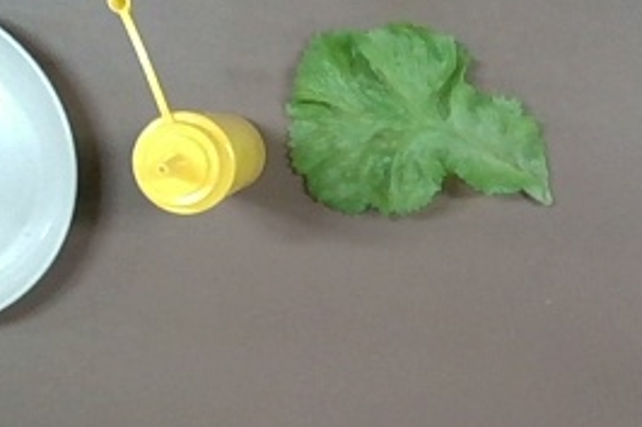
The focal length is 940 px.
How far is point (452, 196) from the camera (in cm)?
58.3
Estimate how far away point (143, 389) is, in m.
0.599
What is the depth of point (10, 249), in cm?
57.1
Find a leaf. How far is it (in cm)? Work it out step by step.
Position in the image: (387, 114)
Endpoints: (291, 126), (524, 110)
Size in pixels = √((524 − 291)² + (126 − 110)²) = 234 px
Physical size ≈ 14.2 cm
Distance = focal length × physical size ÷ size in pixels = 940 × 14.2 ÷ 234 = 57.0 cm
